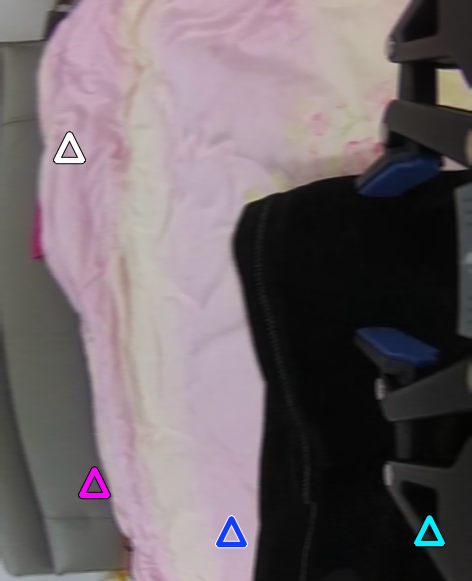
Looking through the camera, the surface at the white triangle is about 72.7 centimetres away.
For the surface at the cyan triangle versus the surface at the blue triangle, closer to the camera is the surface at the cyan triangle.
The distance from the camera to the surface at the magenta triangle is 105.4 centimetres.
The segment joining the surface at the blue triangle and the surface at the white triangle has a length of 75.4 centimetres.
